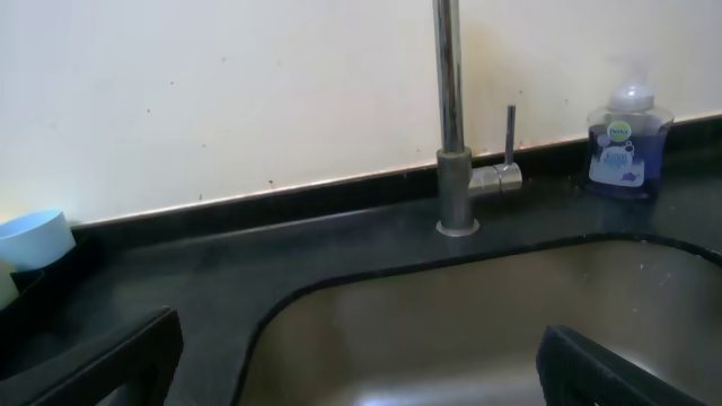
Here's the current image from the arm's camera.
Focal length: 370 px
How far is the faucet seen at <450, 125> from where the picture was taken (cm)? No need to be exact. 39
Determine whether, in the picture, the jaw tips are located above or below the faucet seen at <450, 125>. below
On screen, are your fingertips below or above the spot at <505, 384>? above
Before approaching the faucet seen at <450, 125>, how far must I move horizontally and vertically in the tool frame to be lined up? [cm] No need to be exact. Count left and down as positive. [-9, 3]
